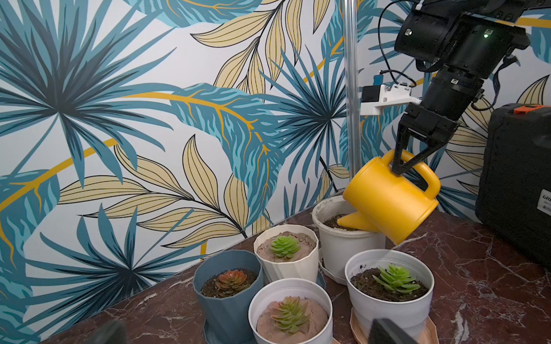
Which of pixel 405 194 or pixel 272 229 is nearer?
pixel 405 194

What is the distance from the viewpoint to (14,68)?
18.19 inches

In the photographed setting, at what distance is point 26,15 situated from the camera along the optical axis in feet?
1.524

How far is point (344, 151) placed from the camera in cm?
107.6

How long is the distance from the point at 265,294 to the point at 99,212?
45.3 centimetres

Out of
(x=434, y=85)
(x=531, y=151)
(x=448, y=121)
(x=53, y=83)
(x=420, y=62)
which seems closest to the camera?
(x=448, y=121)

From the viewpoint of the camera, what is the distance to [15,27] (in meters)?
0.457

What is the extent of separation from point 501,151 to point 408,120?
38.6cm

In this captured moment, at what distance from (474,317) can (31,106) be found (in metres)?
0.941

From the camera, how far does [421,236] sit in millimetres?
724

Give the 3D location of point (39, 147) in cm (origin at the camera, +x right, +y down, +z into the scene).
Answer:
(-50.9, -5.0, 49.9)

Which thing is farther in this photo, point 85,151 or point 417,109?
point 85,151

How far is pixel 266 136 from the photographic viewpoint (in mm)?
844

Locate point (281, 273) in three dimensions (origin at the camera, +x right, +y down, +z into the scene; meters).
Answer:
(0.009, 0.185, 0.491)

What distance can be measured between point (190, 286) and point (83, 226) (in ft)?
0.976

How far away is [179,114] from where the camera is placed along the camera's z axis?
66.8cm

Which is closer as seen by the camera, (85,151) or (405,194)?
(405,194)

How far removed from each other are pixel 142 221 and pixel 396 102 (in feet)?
2.057

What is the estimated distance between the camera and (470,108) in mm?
757

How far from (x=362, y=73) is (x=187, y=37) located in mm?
627

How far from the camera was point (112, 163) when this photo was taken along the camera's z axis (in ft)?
1.924

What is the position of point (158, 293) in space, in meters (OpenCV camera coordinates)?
(-0.306, 0.299, 0.625)

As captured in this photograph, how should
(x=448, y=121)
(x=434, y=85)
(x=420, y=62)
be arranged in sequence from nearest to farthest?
1. (x=448, y=121)
2. (x=434, y=85)
3. (x=420, y=62)
